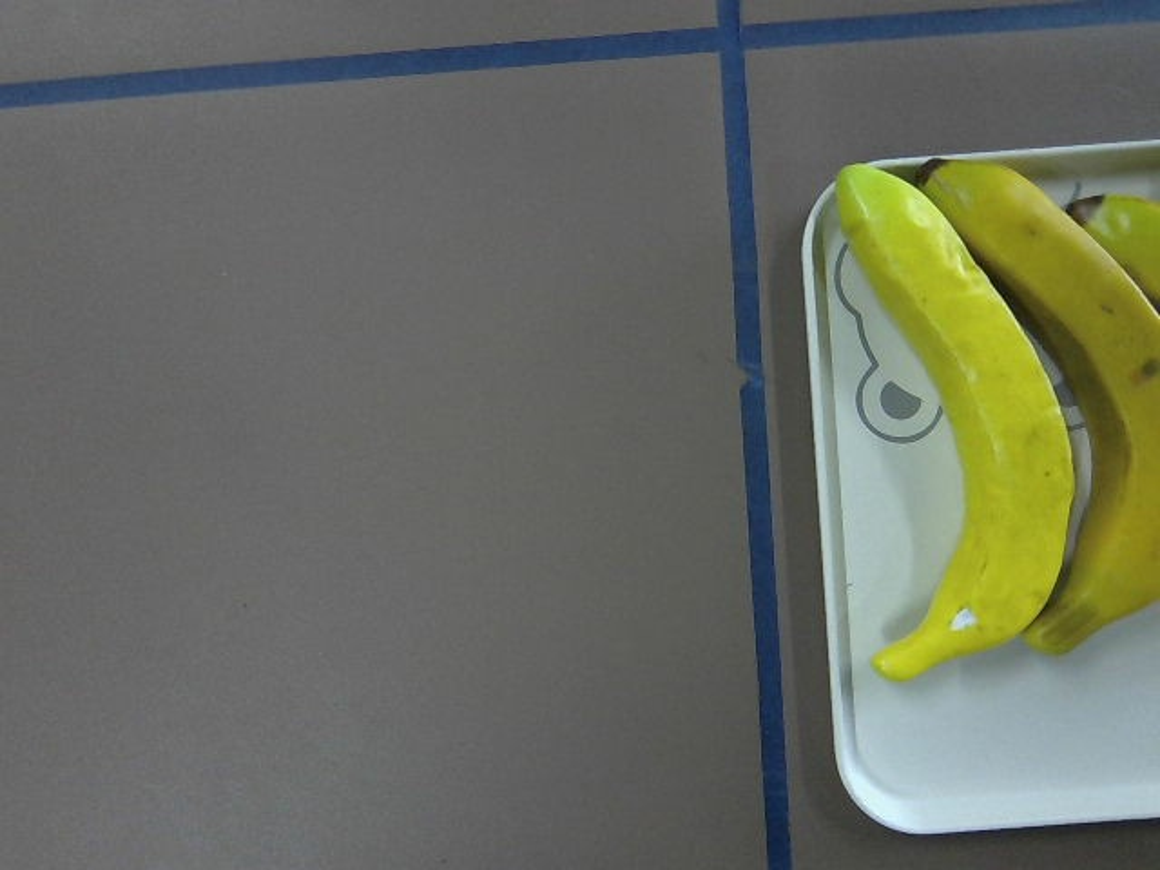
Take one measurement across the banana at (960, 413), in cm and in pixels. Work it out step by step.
Physical size ≈ 16.2 cm
Edge pixels: (946, 220), (979, 650)
Size in pixels = sqrt((979 - 946)^2 + (650 - 220)^2) = 431 px
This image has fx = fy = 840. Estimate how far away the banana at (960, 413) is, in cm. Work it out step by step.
Depth = focal length * physical size / size in pixels = 840 * 16.2 / 431 = 31.6 cm
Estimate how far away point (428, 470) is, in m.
0.349
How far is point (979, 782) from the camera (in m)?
0.344
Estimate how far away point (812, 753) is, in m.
0.347
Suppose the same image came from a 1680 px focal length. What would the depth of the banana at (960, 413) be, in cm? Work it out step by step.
Depth = focal length * physical size / size in pixels = 1680 * 16.2 / 431 = 63.1 cm
